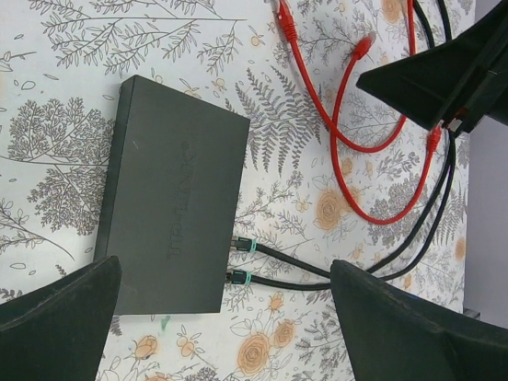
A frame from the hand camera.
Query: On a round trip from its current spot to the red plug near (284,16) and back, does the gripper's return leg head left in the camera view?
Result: yes
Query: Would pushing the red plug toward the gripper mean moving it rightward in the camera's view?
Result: no
